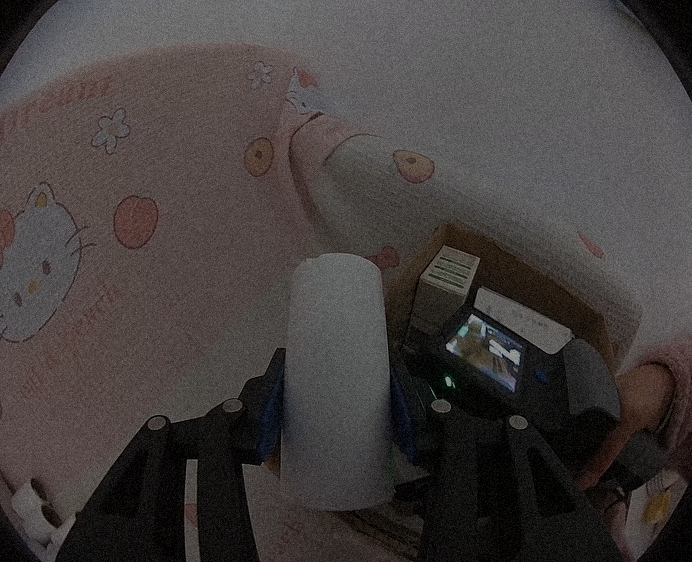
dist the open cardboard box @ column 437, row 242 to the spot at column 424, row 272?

about 0.049m

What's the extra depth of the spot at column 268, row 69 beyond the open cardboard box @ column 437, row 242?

about 0.045m

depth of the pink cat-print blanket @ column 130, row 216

about 0.241m

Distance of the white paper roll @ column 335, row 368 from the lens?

about 0.095m

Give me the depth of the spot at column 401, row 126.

about 0.363m

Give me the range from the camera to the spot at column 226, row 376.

about 0.320m

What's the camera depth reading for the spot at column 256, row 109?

about 0.331m

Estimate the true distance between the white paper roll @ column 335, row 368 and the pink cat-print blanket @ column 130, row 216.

about 0.320m

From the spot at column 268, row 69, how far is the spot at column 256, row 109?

about 0.093m

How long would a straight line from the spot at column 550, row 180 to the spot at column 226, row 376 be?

about 0.553m

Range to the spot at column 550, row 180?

about 0.286m

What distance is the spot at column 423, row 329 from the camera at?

about 0.275m

